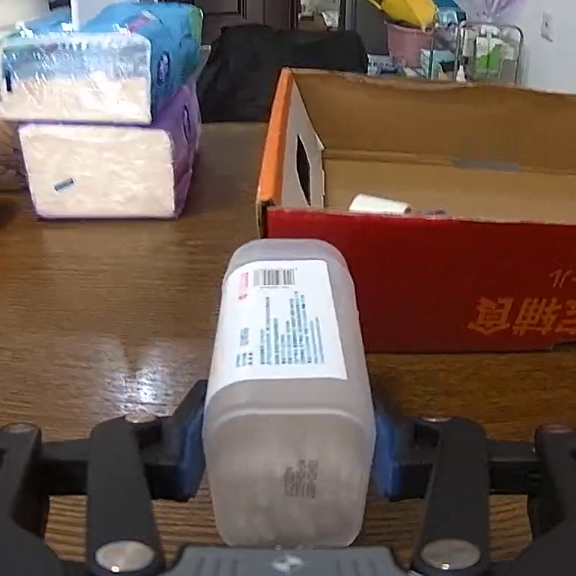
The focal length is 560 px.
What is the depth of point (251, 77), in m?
1.64
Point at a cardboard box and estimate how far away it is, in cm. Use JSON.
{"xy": [523, 262], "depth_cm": 21.4}
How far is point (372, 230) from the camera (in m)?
0.21
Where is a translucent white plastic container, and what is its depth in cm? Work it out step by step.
Pixel: (291, 424)
Opposite edges: (207, 393), (370, 393)
Apparent size = 370 − 207 = 163 px
True size ≈ 3.6 cm
Distance from the camera = focal length × true size ÷ apparent size = 560 × 3.6 ÷ 163 = 12.4 cm
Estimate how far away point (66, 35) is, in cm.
28.5
